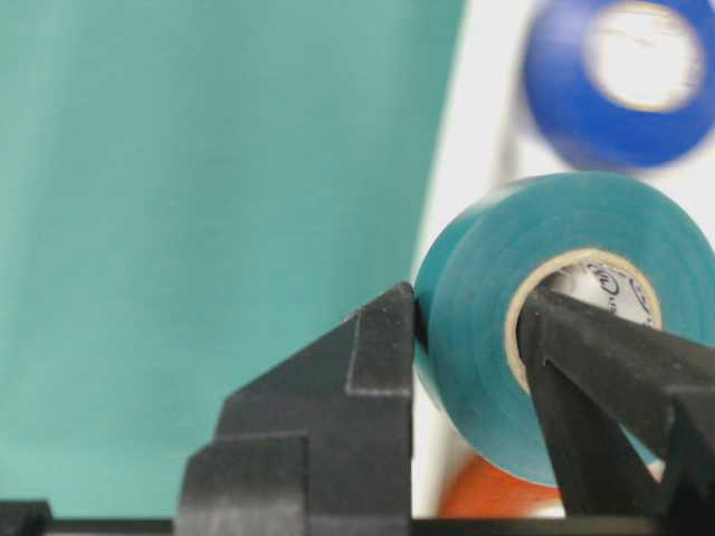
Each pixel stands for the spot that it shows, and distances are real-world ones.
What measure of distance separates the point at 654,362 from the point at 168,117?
16.6 cm

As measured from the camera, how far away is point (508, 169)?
23.8 centimetres

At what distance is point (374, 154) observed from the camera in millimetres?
235

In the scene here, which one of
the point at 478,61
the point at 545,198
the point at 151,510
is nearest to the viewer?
the point at 545,198

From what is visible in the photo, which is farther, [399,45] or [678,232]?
[399,45]

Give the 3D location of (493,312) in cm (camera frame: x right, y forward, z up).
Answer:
(2.9, 14.8, -0.7)

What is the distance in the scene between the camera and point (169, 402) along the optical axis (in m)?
0.21

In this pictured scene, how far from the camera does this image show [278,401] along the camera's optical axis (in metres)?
0.09

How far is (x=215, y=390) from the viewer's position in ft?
0.71

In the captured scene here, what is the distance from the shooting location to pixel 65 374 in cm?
20.6

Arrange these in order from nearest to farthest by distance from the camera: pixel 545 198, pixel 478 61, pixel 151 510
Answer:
pixel 545 198 → pixel 151 510 → pixel 478 61

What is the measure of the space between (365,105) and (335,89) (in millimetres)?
11

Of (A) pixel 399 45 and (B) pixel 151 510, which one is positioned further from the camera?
(A) pixel 399 45

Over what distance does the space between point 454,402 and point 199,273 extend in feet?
0.33

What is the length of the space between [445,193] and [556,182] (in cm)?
8.6

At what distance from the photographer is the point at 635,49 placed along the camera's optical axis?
0.23 m

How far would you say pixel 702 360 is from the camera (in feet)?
0.33

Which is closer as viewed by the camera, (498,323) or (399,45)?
(498,323)

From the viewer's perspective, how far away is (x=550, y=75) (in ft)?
0.72

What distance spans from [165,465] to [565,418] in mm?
125

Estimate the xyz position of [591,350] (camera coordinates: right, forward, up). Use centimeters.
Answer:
(3.7, 11.2, -1.1)

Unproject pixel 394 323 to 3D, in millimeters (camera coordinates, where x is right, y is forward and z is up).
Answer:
(7, 119, -7)

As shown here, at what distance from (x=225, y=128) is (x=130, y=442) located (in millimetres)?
98
